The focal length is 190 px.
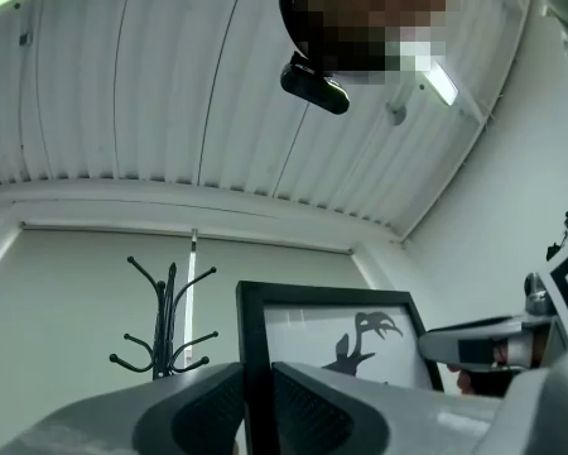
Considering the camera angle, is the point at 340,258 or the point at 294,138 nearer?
the point at 294,138

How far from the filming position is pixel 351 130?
1670mm

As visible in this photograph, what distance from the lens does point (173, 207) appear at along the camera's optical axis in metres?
1.40

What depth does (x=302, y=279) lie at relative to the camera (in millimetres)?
1537

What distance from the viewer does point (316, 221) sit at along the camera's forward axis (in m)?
1.92

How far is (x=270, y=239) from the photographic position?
5.729 ft

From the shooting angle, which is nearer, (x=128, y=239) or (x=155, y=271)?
(x=155, y=271)

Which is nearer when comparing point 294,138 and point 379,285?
point 294,138

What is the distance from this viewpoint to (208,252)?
1.40 metres

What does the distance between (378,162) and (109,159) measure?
8.199ft

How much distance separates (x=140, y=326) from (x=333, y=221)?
1.89 metres

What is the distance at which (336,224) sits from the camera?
6.575 ft

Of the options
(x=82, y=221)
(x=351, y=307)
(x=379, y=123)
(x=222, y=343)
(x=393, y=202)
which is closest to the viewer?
(x=351, y=307)

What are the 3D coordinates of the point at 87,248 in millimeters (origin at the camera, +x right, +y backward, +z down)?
(-1430, -959, 82)

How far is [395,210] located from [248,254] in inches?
81.00

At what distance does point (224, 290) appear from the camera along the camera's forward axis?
117.0 centimetres

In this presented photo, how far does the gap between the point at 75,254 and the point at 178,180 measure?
1.03 m

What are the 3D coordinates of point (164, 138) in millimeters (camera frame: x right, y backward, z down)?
(-886, -1277, -735)

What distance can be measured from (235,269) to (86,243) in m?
1.21

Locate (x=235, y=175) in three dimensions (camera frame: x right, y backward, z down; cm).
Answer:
(-41.6, -165.0, -47.3)

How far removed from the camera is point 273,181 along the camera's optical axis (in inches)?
70.54

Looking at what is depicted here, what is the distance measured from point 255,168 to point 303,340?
1.69m

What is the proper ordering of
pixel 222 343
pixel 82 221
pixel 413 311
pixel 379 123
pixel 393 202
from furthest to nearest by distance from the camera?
pixel 393 202 > pixel 379 123 > pixel 82 221 > pixel 222 343 > pixel 413 311
